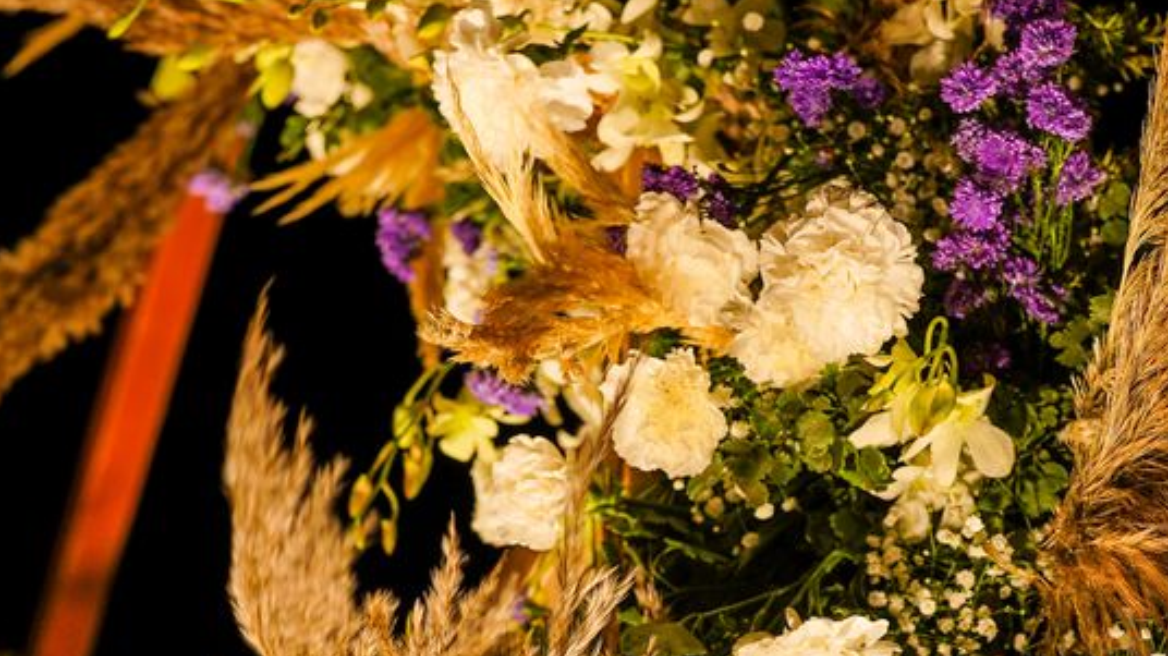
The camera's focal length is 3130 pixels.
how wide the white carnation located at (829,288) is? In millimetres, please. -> 69 mm
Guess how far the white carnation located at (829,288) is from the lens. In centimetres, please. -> 100.1 cm
